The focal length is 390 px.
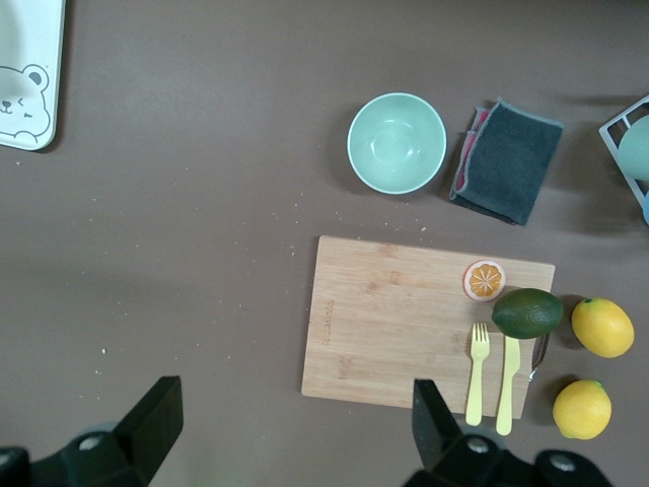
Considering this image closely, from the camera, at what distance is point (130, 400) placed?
1.945ft

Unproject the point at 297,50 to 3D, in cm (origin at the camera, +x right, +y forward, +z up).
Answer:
(-3.8, 50.7, 25.3)

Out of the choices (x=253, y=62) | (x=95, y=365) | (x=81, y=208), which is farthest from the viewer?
(x=95, y=365)

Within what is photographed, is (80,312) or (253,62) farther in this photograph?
(80,312)

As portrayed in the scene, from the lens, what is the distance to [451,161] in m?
0.527

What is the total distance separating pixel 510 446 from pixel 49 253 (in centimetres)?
74.3

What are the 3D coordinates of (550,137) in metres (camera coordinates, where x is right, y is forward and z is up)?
(0.290, 0.505, 0.140)

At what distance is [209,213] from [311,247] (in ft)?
0.490

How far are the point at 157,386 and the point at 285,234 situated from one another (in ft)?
1.354

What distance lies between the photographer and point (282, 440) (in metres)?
0.600

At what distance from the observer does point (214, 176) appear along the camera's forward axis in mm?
535

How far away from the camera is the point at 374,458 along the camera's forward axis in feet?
1.977

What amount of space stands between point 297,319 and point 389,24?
0.414 m

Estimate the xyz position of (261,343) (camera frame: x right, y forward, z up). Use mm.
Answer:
(-97, 574, -144)

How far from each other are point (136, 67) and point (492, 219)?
520mm

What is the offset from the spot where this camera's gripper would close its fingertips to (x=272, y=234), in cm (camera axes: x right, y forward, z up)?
(-6.5, 38.3, 7.4)

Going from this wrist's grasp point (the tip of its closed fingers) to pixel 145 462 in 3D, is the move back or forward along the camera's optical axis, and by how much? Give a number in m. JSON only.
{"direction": "back", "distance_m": 0.044}

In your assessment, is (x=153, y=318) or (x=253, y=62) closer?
(x=253, y=62)

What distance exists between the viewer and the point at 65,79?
0.517 m

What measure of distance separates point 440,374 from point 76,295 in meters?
0.541

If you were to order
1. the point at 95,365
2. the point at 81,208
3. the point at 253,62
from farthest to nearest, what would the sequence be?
the point at 95,365, the point at 81,208, the point at 253,62

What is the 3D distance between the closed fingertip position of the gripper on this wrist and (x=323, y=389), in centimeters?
43.5

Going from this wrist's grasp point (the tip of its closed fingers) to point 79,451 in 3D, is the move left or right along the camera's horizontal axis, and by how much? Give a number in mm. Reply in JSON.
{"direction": "left", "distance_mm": 53}

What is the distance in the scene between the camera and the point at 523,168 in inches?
20.11

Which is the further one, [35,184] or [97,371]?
[97,371]

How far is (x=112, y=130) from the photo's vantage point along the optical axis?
0.527 metres

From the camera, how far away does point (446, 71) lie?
0.509 m
